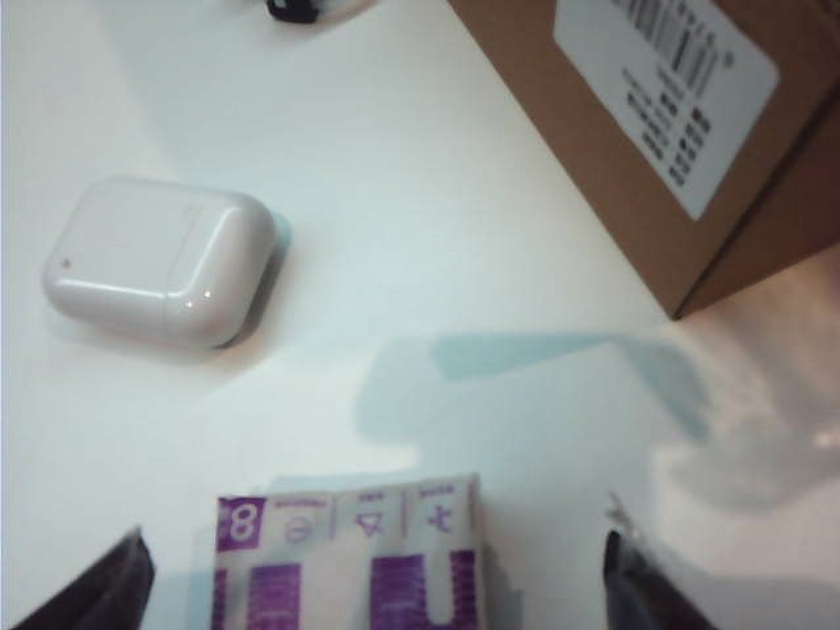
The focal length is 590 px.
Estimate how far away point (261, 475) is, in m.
0.144
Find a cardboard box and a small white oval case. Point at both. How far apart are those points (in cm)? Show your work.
Cardboard box: pixel (656, 118), depth ≈ 11.7 cm
Small white oval case: pixel (159, 263), depth ≈ 14.6 cm
Gap across the image ≈ 11.3 cm
Depth gap = 14.6 - 11.7 = 2.9 cm
Straight-line distance = sqrt(gap across the image^2 + depth gap^2) = sqrt(11.3^2 + 2.9^2) = 11.7 cm
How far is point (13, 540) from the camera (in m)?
0.143
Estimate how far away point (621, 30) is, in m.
0.117
